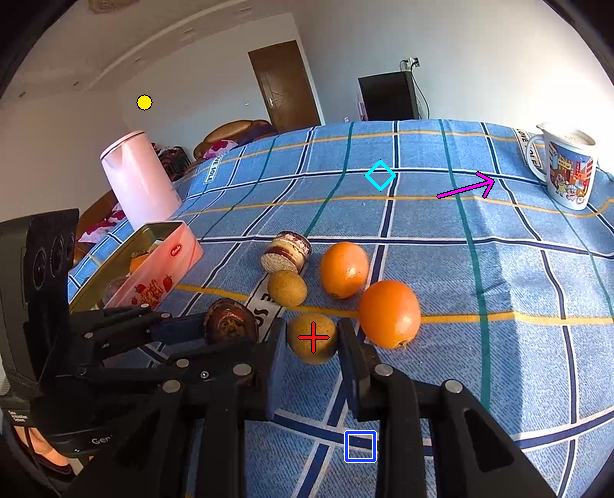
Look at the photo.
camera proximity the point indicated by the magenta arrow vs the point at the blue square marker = The point at the blue square marker.
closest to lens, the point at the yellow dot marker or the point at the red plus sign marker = The point at the red plus sign marker.
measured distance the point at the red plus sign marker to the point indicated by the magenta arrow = 30 cm.
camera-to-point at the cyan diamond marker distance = 30 cm.
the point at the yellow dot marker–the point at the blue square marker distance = 495 cm.
